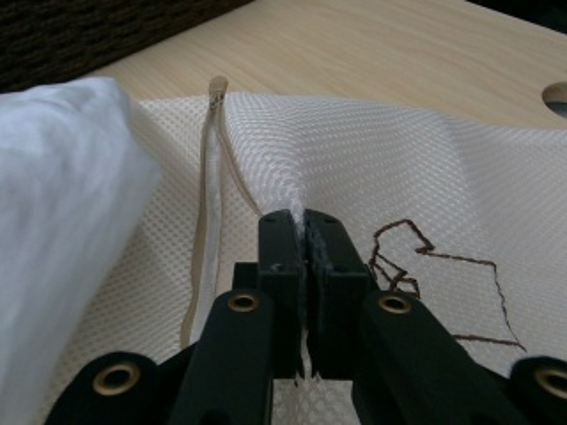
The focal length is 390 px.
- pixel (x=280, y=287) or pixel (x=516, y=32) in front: pixel (x=280, y=287)
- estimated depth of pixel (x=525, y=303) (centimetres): 19
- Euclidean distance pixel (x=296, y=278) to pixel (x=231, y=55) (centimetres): 30
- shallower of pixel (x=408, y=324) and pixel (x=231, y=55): pixel (x=408, y=324)
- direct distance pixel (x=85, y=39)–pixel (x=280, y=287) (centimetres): 32
